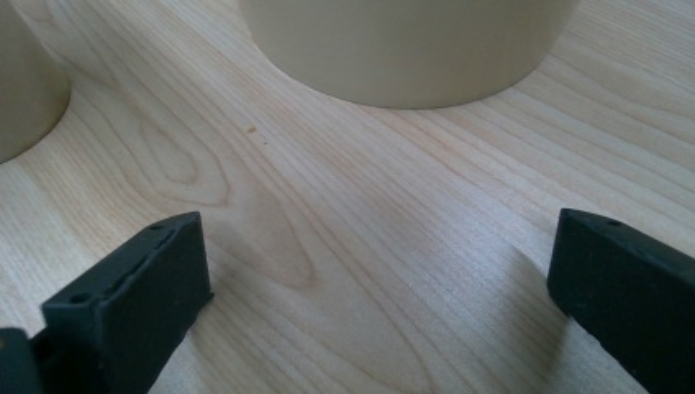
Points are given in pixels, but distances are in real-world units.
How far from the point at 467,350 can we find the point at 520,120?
78mm

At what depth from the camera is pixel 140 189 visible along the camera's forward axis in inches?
4.30

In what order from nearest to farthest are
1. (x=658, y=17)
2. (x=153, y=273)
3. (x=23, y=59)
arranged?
(x=153, y=273), (x=23, y=59), (x=658, y=17)

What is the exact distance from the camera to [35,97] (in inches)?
4.44

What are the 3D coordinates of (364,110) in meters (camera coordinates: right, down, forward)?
(0.006, -0.030, 0.124)

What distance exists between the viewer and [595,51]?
0.138 m

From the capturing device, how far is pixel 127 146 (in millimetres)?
117

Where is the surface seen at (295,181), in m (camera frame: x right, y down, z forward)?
(-0.016, -0.005, 0.111)

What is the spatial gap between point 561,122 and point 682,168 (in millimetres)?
38

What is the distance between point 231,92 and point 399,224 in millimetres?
76

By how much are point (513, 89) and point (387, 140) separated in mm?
52

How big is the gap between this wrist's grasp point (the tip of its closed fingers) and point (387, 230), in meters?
0.010

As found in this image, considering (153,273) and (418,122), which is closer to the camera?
(153,273)

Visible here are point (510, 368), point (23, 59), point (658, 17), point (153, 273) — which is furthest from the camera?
point (658, 17)

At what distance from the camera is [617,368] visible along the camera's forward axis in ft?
0.286

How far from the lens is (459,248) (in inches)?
3.98

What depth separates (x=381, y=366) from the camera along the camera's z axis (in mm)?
87

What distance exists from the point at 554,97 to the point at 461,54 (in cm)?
4.5

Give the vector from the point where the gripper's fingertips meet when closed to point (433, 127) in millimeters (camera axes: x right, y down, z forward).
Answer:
(20, -30, 8)

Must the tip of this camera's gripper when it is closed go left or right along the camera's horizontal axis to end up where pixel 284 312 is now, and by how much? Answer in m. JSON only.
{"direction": "left", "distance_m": 0.025}

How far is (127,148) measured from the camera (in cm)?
11.6

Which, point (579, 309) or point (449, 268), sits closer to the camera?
point (579, 309)

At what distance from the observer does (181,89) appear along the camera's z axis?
128mm

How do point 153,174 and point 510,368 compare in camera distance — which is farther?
point 153,174

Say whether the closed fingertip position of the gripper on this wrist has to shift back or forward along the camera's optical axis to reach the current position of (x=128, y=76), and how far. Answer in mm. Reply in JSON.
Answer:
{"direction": "forward", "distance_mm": 19}

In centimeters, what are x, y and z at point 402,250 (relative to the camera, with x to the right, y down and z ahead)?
(1.6, 1.5, 10.1)

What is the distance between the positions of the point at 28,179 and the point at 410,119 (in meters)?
0.124
